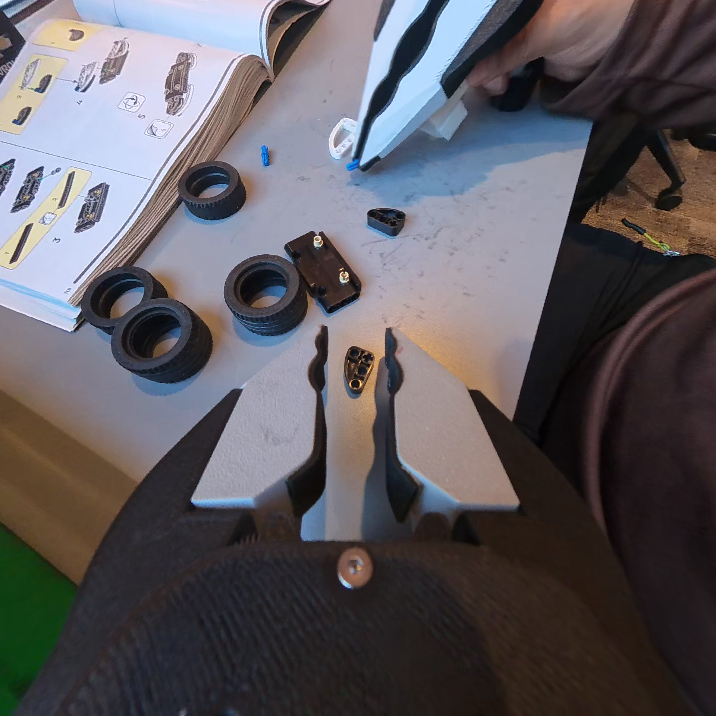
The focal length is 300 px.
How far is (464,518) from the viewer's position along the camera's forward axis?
0.062 metres

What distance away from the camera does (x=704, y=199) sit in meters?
1.069

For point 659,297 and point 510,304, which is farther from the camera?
point 659,297

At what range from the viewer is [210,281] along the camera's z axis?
7.61 inches

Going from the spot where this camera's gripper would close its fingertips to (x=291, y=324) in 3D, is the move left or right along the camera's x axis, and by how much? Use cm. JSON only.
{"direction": "left", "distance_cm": 3.8}

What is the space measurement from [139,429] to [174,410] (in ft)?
0.063

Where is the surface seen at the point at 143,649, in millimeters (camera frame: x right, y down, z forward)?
(-30, 40, 41)

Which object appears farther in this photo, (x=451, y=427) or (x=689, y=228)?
(x=689, y=228)

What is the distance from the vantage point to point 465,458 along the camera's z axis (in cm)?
7.3

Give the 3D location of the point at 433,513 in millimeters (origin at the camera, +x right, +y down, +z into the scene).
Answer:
(15, 31, 60)

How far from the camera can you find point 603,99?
229mm

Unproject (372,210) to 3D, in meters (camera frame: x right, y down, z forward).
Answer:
(0.010, -0.099, 0.201)

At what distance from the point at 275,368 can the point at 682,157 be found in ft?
5.916

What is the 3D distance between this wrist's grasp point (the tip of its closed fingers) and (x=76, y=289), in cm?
16.8

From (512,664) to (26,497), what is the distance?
8.52 inches

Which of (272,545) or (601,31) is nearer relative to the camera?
(272,545)

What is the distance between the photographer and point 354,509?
143 mm

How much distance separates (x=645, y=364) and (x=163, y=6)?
18.01 inches

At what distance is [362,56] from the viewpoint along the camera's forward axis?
0.920 feet

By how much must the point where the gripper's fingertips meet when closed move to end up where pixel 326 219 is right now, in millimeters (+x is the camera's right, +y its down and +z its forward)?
(-22, -82, 57)

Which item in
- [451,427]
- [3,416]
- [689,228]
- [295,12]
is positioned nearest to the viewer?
[451,427]

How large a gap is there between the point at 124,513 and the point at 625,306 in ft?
1.158

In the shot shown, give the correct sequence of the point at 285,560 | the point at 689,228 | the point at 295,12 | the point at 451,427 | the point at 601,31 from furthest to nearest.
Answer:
the point at 689,228 > the point at 295,12 > the point at 601,31 > the point at 451,427 > the point at 285,560

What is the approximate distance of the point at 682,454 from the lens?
0.466 feet

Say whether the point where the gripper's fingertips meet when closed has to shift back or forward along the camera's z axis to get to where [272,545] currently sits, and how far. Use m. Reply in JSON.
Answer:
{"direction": "back", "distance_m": 0.100}

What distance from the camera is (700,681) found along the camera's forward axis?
0.122 m

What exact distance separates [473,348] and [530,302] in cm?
4.8
